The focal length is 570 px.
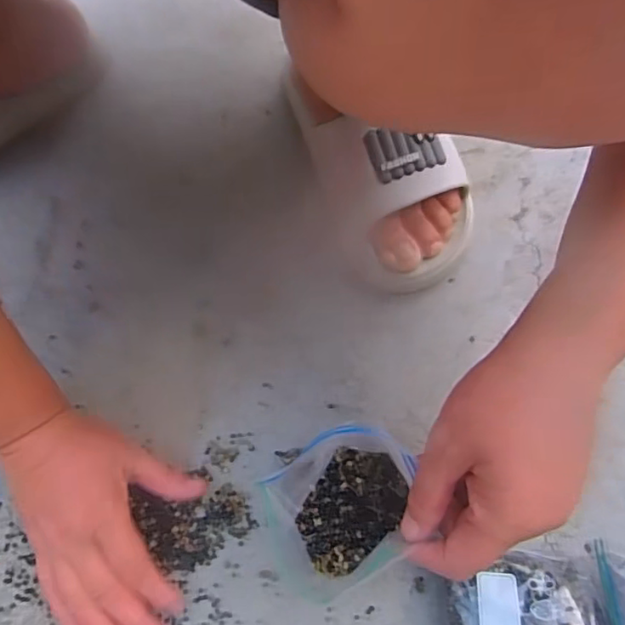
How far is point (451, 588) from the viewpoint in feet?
1.18

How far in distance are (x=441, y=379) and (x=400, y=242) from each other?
0.384 ft

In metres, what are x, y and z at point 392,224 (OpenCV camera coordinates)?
(0.065, -0.071, 0.480)

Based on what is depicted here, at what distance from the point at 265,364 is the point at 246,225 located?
14.9cm

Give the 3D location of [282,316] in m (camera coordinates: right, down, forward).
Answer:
(-0.026, 0.005, 0.491)

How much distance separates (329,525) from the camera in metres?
0.36

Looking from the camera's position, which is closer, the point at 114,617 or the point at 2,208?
the point at 114,617

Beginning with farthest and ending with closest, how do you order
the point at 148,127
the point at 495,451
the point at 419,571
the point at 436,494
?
1. the point at 148,127
2. the point at 419,571
3. the point at 436,494
4. the point at 495,451

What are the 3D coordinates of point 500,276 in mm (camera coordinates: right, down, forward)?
(158, -29, 487)

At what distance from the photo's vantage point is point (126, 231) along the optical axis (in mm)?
529

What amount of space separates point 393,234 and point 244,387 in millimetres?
175

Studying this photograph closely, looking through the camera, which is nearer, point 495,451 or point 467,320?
point 495,451

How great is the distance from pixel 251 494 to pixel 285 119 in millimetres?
361

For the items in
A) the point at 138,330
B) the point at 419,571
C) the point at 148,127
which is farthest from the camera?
the point at 148,127

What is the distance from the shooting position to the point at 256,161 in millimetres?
570

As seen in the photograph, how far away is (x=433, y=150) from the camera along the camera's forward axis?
1.561ft

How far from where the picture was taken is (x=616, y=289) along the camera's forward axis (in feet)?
0.89

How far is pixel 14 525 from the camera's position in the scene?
40.9 centimetres

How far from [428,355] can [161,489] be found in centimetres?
22.9

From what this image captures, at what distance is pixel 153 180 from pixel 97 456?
0.29 m

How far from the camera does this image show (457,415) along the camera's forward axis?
278 mm

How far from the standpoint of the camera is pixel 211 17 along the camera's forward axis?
2.115 ft

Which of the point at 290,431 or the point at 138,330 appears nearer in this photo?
the point at 290,431
